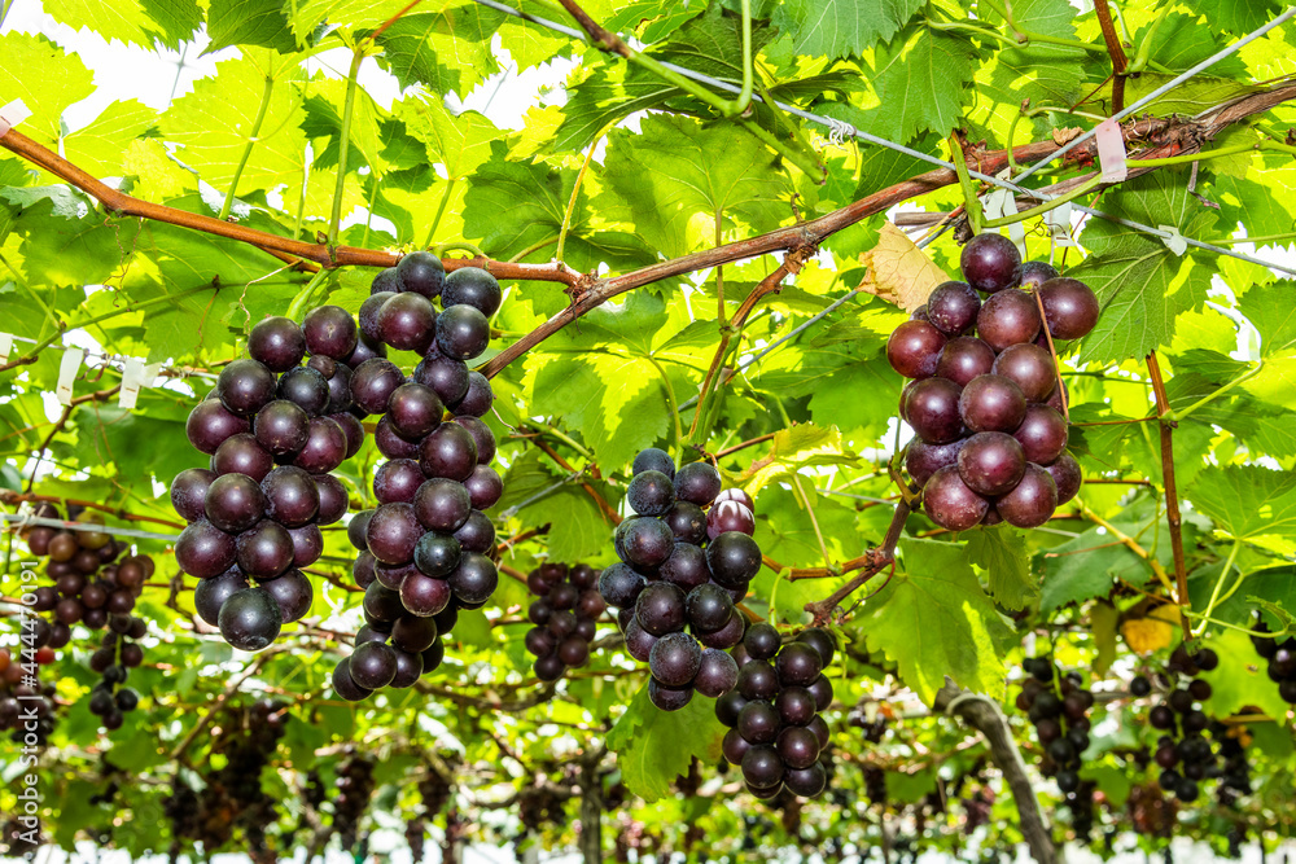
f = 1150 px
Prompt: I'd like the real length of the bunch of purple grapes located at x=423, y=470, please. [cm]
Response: It's 19.2 centimetres long.

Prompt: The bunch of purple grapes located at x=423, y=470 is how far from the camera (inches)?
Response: The bunch of purple grapes located at x=423, y=470 sits about 20.4 inches away.

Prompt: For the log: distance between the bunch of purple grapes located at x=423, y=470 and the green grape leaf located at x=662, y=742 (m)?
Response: Around 0.321 metres.

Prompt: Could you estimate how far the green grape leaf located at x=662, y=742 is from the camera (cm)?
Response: About 75.5 centimetres from the camera.

